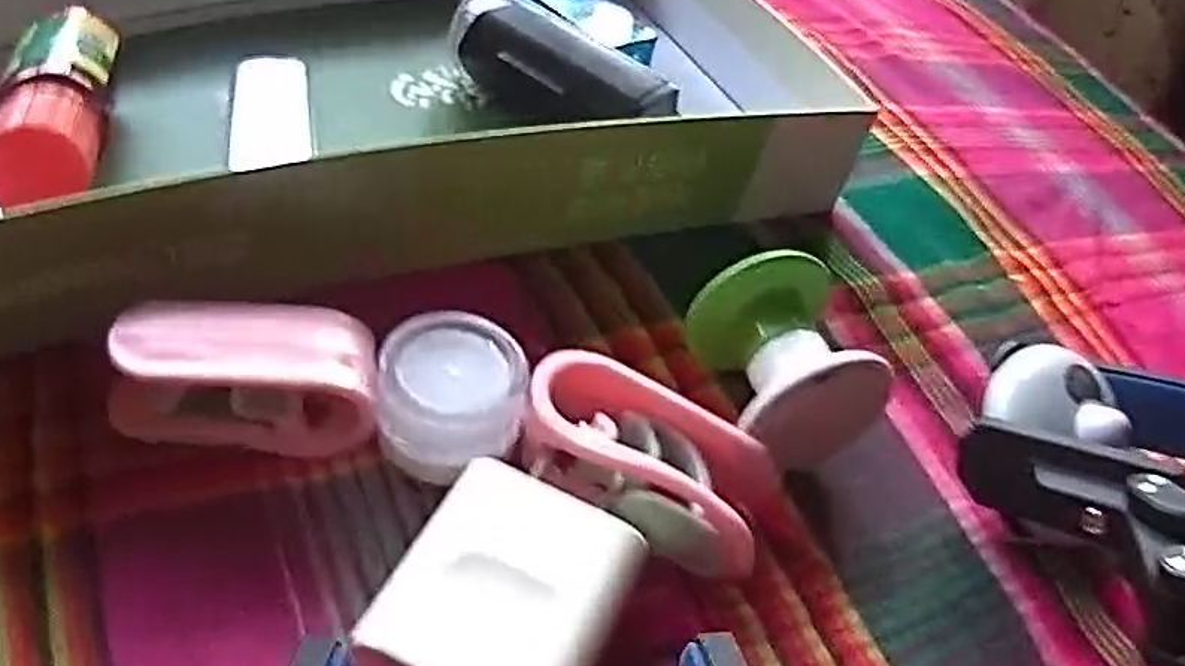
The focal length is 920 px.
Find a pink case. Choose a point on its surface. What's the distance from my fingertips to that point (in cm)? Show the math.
Where the fingertips would meet: at (511, 663), depth ≈ 13.1 cm
Pink case: at (203, 374), depth ≈ 14.6 cm
Forward = object depth - fingertip depth = 14.6 - 13.1 = 1.5 cm
Right of the fingertips ≈ -5.1 cm
Down from the fingertips ≈ -4.3 cm
Total distance = √(forward² + right² + down²) = √(1.5² + (-5.1)² + (-4.3)²) = 6.8 cm
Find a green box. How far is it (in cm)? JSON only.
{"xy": [420, 178], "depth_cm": 17.7}
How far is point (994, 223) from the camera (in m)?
0.254
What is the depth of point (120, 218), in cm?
15.5
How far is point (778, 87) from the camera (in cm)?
24.8
